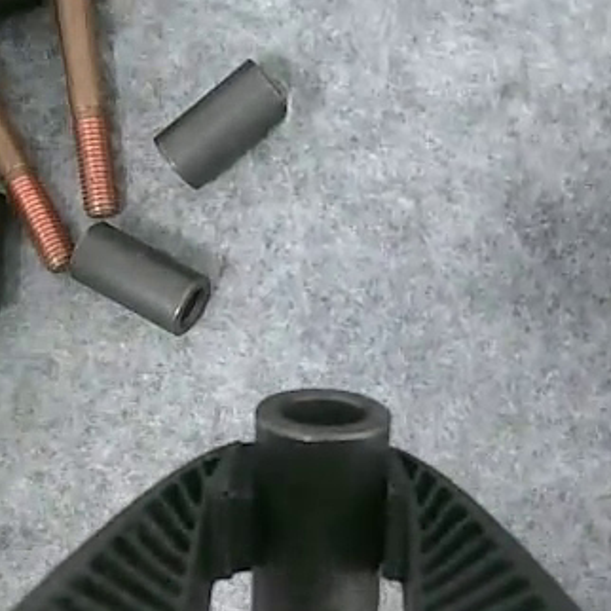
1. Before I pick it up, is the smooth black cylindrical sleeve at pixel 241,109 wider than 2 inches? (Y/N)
N
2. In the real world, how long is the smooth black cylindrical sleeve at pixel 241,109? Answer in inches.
1.3 inches
